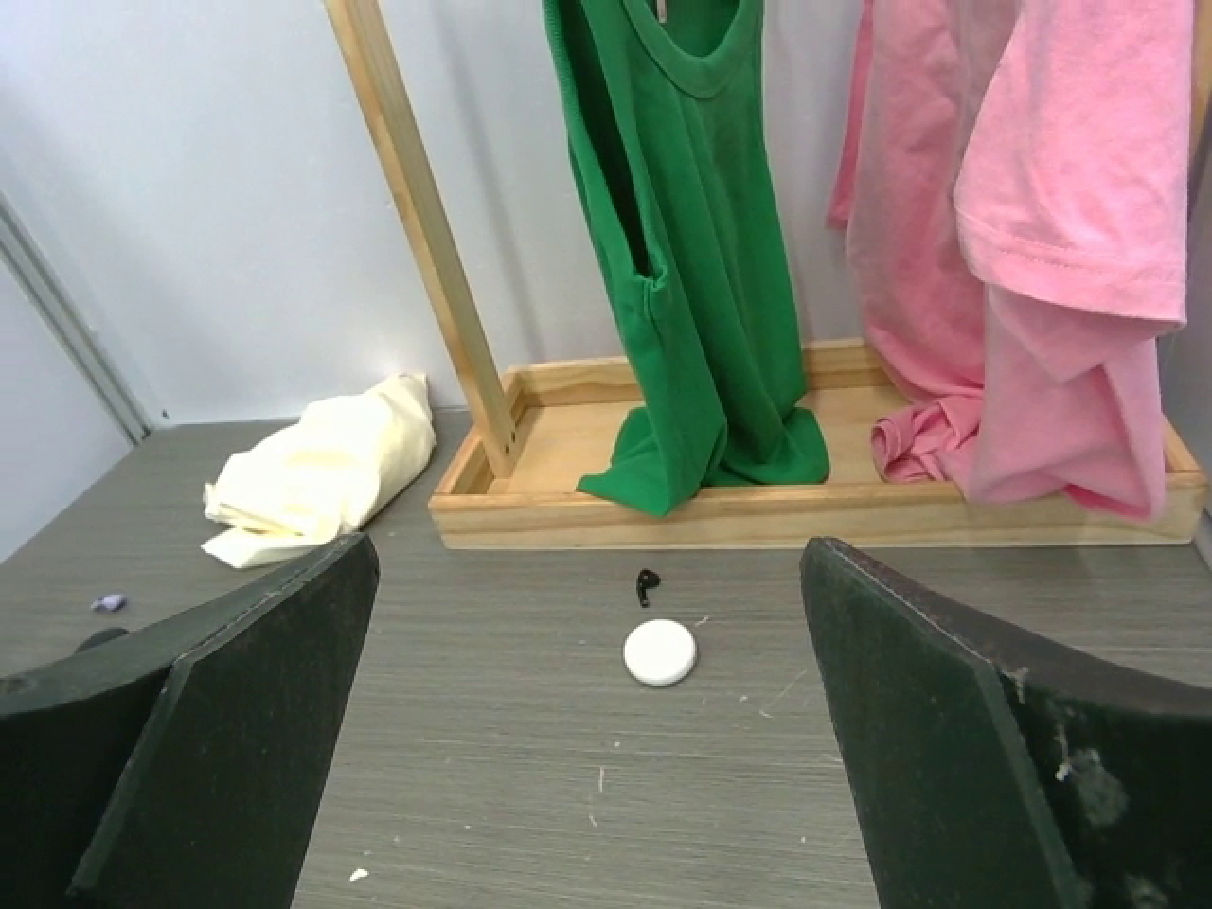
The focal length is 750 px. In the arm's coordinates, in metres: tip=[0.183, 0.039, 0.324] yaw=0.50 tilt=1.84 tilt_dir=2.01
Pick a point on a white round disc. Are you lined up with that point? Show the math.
White round disc: at (658, 652)
Where the gripper would land, going straight down: below the image
Error right in the image: about -0.016 m
Error up in the image: about 0.231 m
Image right, in the arm's axes = (cos(yaw), sin(yaw)) = (cos(0.50), sin(0.50)) = (0.878, 0.479)
Image up, in the arm's axes = (-sin(yaw), cos(yaw)) = (-0.479, 0.878)
Move = error right * image right + error up * image up = -0.016 * (0.878, 0.479) + 0.231 * (-0.479, 0.878) = (-0.125, 0.195) m
New position = tip + move = (0.183, 0.039) + (-0.125, 0.195) = (0.058, 0.234) m
Length of the move = sqrt((-0.125)^2 + 0.195^2) = 0.232 m
Lined up (within 0.02 m)? 0.232 >= 0.02, so no
